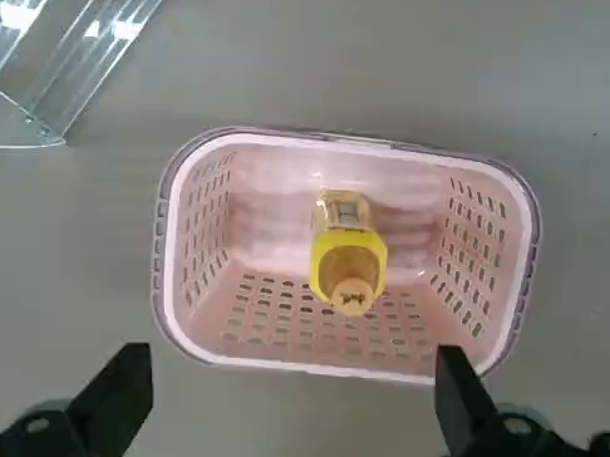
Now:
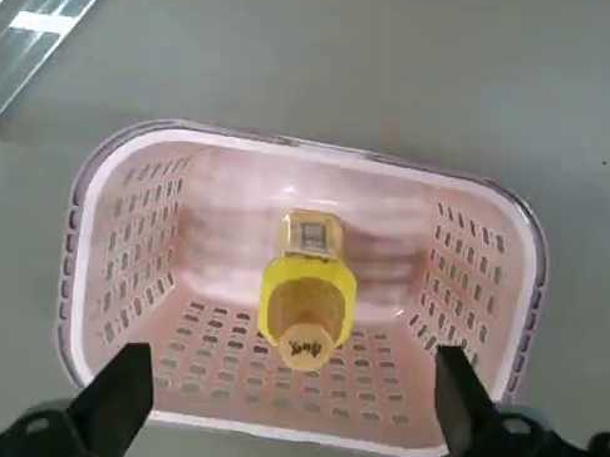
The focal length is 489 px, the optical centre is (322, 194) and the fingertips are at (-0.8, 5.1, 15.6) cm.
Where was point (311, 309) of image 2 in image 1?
[354, 268]
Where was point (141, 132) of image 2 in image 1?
[208, 139]
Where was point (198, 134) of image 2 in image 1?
[253, 136]
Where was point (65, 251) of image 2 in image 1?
[155, 235]
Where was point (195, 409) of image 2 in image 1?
[260, 356]
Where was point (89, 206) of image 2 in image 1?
[174, 200]
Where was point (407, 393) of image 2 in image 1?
[431, 337]
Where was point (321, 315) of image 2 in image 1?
[362, 272]
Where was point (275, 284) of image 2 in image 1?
[323, 252]
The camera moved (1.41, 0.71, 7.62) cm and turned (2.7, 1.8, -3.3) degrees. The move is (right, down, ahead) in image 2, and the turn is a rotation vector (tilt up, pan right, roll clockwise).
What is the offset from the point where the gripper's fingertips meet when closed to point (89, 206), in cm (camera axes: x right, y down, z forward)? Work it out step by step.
Same point in image 1: (174, 200)
Lens distortion: small
With the camera's turn undone = (174, 200) rotated by (-2.7, -1.8, 3.3) degrees = (156, 214)
Parallax in x = 156 - 89 = 67 px
Pixels from centre = 156 - 322 = -166 px
Depth = (focal length · move right - pixels from centre · move ahead) / parallax = (489 · 1.41 - (-166) · 7.62) / 67 = (689.49 - (-1264.92)) / 67 = 1954.41 / 67 = 29.2 cm
Right of the camera = (x - centre x) · depth / focal length = (89 - 322) · 29.2 / 489 = -13.9 cm
Down from the camera = (y - centre y) · depth / focal length = (206 - 194) · 29.2 / 489 = 0.7 cm
Offset = (right, down, depth) - fingertips = (-13.9, 0.7, 29.2) - (-0.8, 5.1, 15.6) = (-13.1, -4.4, 13.6) cm
Would closing now pinch that exact spot? no
